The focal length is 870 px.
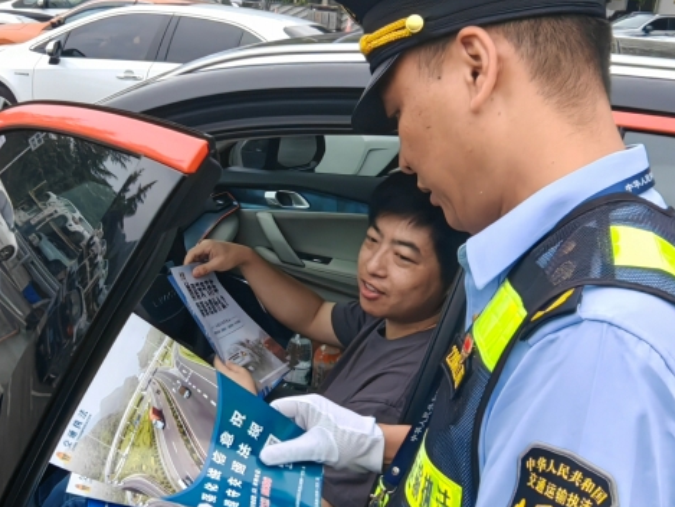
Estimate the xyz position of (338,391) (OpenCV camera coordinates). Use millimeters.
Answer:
(-2, 331, 2100)

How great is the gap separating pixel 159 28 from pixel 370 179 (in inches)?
207

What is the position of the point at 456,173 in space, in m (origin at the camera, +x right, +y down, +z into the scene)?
(0.13, -0.09, 1.00)

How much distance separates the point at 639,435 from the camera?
0.78 metres

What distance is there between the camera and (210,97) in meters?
1.80

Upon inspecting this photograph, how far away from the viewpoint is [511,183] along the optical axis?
0.96m

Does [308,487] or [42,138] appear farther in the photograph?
[308,487]

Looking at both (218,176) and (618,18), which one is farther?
(618,18)

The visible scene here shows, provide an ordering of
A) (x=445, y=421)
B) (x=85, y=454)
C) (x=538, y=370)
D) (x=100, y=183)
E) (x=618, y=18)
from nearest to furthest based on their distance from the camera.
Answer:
(x=538, y=370)
(x=445, y=421)
(x=100, y=183)
(x=85, y=454)
(x=618, y=18)

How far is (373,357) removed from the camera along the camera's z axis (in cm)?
211

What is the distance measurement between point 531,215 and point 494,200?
0.06m

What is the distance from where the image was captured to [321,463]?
65.2 inches

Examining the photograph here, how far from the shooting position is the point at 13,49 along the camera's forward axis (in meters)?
7.98

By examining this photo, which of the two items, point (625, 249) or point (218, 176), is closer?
point (625, 249)

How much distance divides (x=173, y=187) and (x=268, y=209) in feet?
7.01

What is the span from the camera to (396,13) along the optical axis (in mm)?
1041

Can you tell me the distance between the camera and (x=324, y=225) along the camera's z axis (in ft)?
10.4

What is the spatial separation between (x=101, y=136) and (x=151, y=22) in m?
6.97

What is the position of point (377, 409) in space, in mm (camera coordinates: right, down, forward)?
(84, 348, 1957)

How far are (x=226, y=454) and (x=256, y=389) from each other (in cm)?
70

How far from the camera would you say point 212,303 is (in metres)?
2.43

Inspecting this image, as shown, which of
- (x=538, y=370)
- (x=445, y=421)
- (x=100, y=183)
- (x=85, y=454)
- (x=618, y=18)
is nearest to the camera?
(x=538, y=370)

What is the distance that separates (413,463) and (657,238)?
0.37 meters
